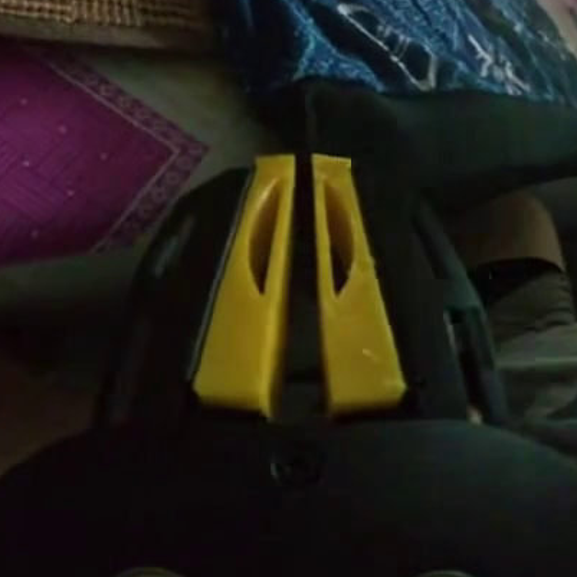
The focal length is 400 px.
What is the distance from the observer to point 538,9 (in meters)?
0.538

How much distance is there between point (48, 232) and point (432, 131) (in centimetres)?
28.4

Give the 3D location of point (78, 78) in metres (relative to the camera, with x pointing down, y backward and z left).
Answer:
(-0.109, -0.190, 0.122)

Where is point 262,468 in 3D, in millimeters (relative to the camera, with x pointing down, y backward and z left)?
(26, -58, 4)

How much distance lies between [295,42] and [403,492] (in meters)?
0.249

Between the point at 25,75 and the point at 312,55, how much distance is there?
17.8 cm

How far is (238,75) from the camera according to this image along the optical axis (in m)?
0.239

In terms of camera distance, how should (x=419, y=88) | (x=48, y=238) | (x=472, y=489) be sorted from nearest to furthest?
(x=472, y=489) → (x=48, y=238) → (x=419, y=88)

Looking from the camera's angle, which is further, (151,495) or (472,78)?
(472,78)

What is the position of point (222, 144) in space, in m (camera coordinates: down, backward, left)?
(-0.084, -0.231, 0.041)

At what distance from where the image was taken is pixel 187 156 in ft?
0.719

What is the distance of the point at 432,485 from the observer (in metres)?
0.054

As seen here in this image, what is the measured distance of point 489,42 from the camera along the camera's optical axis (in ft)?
1.353

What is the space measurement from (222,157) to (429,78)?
215 mm

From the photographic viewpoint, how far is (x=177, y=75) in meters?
0.222

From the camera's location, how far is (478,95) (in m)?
0.352

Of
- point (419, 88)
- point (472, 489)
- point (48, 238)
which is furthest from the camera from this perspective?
point (419, 88)

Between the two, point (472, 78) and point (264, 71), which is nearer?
point (264, 71)

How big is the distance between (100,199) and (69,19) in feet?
0.358

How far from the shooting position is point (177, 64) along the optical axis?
0.224 meters

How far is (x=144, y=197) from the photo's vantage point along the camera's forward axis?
0.670 feet

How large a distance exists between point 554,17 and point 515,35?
0.375 metres
